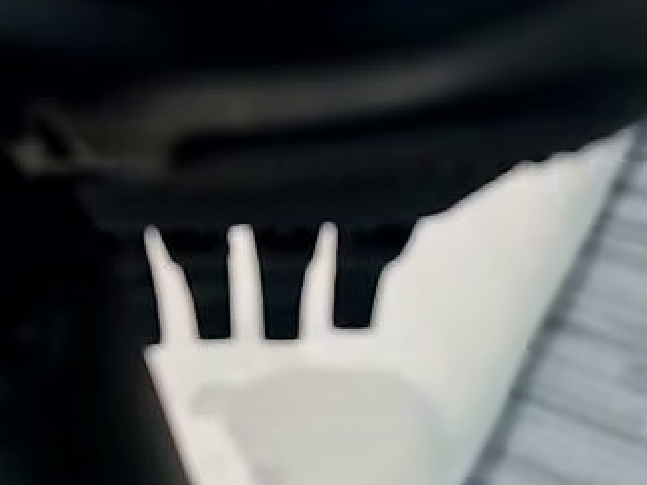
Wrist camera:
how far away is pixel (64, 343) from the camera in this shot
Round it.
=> It's 7 centimetres away.
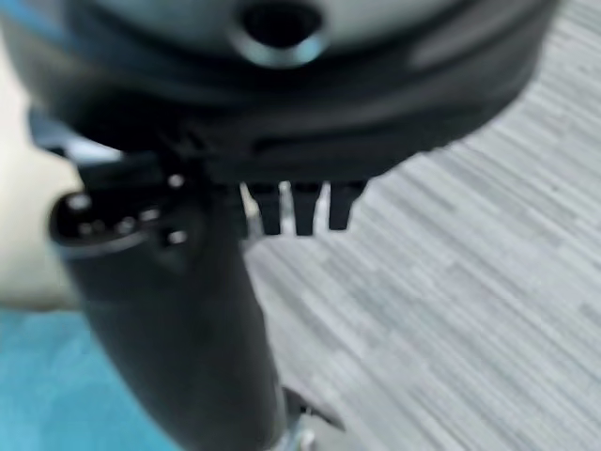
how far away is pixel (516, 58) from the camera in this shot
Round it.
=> It's 5 centimetres away.
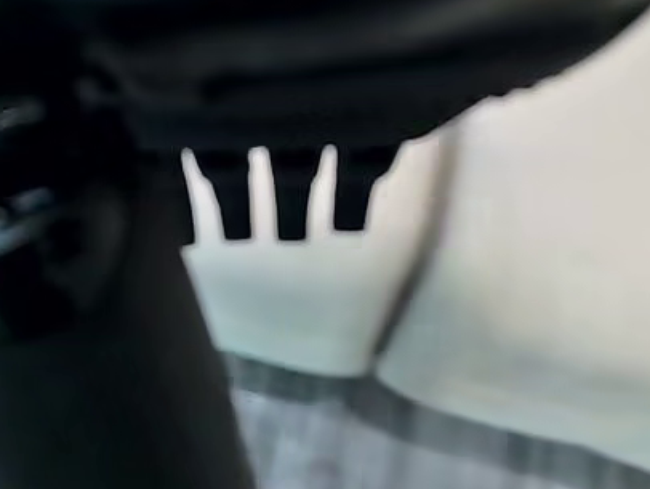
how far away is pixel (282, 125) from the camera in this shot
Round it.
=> It's 7 centimetres away.
